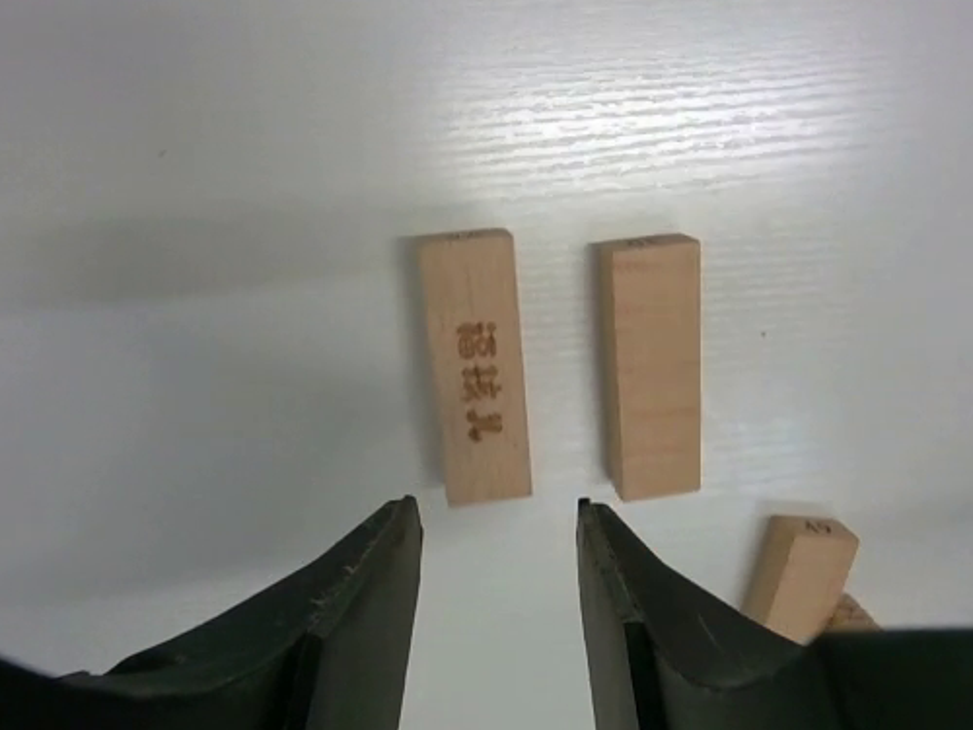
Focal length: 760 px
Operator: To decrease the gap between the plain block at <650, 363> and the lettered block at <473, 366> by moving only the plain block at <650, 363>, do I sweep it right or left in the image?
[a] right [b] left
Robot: [b]
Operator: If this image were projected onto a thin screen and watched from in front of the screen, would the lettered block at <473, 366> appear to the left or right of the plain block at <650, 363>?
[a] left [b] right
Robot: [a]
